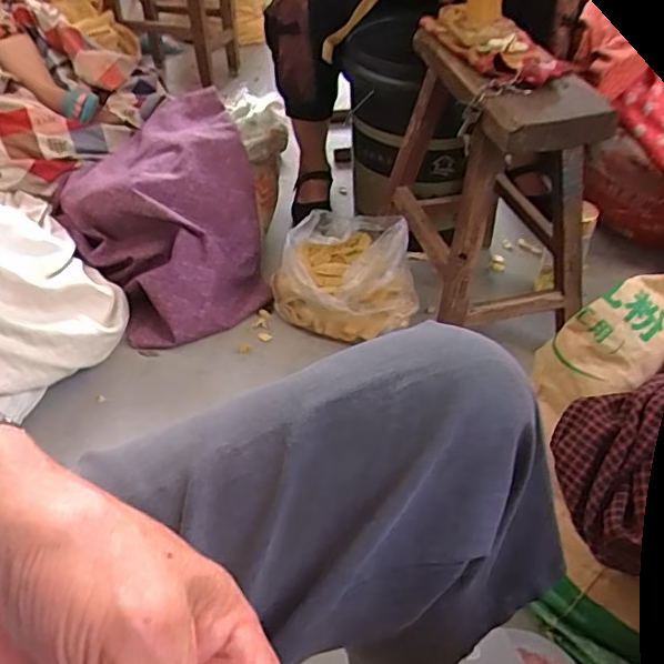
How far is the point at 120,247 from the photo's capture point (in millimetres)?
1151

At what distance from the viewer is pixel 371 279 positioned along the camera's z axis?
3.434 feet

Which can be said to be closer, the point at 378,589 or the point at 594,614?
the point at 378,589

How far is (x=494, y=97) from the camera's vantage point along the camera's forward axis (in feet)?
2.572

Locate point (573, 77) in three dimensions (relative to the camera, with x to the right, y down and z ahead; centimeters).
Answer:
(32.2, -33.9, 82.9)

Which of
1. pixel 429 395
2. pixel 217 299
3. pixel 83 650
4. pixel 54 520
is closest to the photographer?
pixel 83 650

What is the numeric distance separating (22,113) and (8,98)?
138 millimetres

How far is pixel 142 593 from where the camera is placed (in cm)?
18.0

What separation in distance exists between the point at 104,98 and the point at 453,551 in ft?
5.231

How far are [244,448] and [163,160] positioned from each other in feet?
3.157

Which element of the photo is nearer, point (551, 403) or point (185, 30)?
point (551, 403)

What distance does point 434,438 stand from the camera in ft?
1.087

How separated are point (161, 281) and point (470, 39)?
0.613 m

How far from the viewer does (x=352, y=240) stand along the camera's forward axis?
118.9cm

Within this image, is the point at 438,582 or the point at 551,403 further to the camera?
the point at 551,403

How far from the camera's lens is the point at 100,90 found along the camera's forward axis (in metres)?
1.603

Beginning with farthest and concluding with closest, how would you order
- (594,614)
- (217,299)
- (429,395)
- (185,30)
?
1. (185,30)
2. (217,299)
3. (594,614)
4. (429,395)

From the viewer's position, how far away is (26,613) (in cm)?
17.9

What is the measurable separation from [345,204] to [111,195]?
0.534 m

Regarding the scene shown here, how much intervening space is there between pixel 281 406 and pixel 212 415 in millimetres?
41

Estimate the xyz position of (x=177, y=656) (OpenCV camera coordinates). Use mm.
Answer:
(-44, 92, 177)

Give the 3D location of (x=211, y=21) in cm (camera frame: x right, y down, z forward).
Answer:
(-38.5, -99.2, 198.9)

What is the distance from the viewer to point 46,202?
4.502 ft
